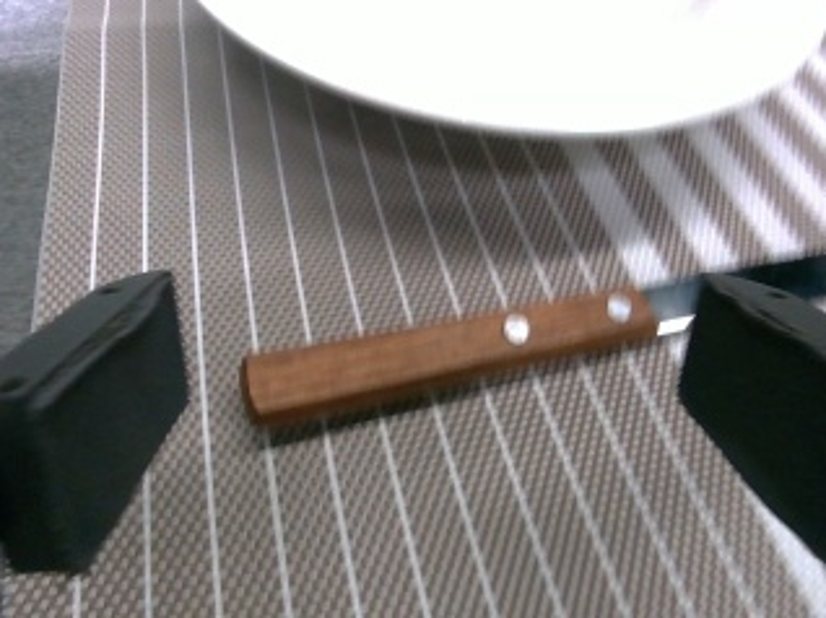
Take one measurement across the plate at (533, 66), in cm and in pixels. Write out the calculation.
Physical span ~ 13.7 cm
Opposite edges: (281, 64), (801, 64)
Span in the image = 801 - 281 = 520 px
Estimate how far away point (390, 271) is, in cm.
14.9
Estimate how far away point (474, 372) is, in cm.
12.8
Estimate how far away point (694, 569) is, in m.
0.115
